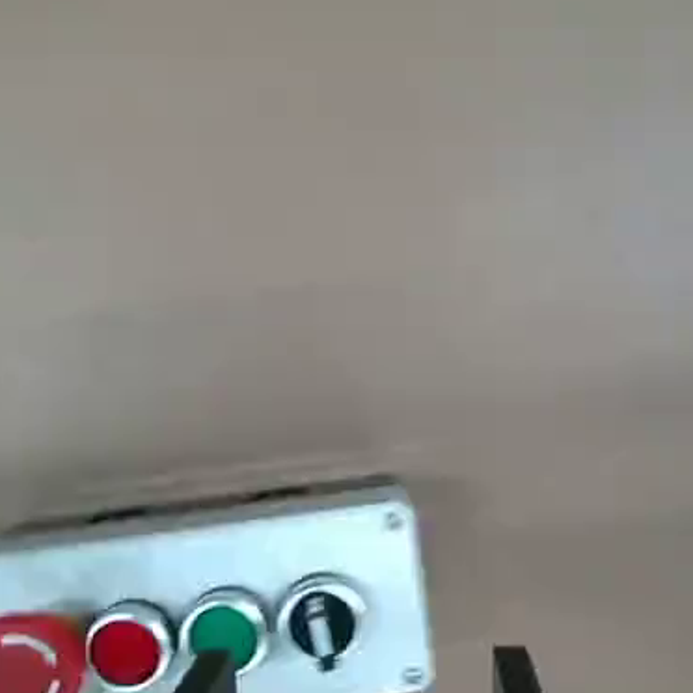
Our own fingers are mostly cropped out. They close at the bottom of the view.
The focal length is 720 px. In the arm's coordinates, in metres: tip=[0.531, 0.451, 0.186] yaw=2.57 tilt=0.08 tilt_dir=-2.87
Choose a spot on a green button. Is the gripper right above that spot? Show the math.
Green button: at (222, 628)
Going straight down, the gripper lands at: (371, 555)
Error right in the picture ≈ -0.052 m
Error up in the picture ≈ -0.021 m
Picture right, in the arm's axes = (cos(yaw), sin(yaw)) = (cos(2.57), sin(2.57)) = (-0.841, 0.541)
Picture up, in the arm's axes = (-sin(yaw), cos(yaw)) = (-0.541, -0.841)
Move = error right × picture right + error up × picture up = -0.052 × (-0.841, 0.541) + (-0.021) × (-0.541, -0.841) = (0.055, -0.010) m
Target = tip + move = (0.531, 0.451) + (0.055, -0.010) = (0.586, 0.441) m
Length of the move = √(0.055² + (-0.010)²) = 0.056 m
Lined up (within 0.02 m)? 0.056 ≥ 0.02, so no
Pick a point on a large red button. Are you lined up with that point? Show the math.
Large red button: at (23, 658)
Going straight down, the gripper lands at: (371, 555)
Error right in the picture ≈ -0.113 m
Error up in the picture ≈ -0.026 m
Picture right, in the arm's axes = (cos(yaw), sin(yaw)) = (cos(2.57), sin(2.57)) = (-0.841, 0.541)
Picture up, in the arm's axes = (-sin(yaw), cos(yaw)) = (-0.541, -0.841)
Move = error right × picture right + error up × picture up = -0.113 × (-0.841, 0.541) + (-0.026) × (-0.541, -0.841) = (0.109, -0.039) m
Target = tip + move = (0.531, 0.451) + (0.109, -0.039) = (0.640, 0.412) m
Length of the move = √(0.109² + (-0.039)²) = 0.116 m
Lined up (within 0.02 m)? 0.116 ≥ 0.02, so no
